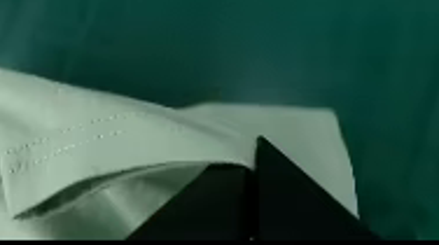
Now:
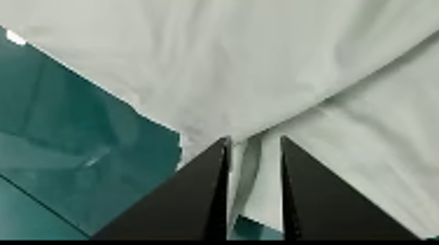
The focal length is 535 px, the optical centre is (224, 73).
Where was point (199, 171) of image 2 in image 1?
on the gripper
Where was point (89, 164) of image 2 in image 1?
out of view
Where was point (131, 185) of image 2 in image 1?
out of view
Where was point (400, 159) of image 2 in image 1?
out of view
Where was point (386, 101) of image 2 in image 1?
out of view
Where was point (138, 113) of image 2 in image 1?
out of view
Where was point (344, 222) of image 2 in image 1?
on the gripper
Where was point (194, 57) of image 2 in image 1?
out of view
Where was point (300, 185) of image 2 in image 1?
on the gripper
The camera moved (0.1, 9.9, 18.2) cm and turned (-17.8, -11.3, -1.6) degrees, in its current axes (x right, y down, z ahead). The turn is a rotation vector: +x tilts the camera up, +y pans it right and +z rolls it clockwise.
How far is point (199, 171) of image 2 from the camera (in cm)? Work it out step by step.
Match in image 1: it moves with the camera, so can't triangulate
Estimated depth ≈ 13.9 cm
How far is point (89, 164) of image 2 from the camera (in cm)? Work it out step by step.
Match in image 1: out of view, so can't triangulate
Estimated depth ≈ 48.9 cm
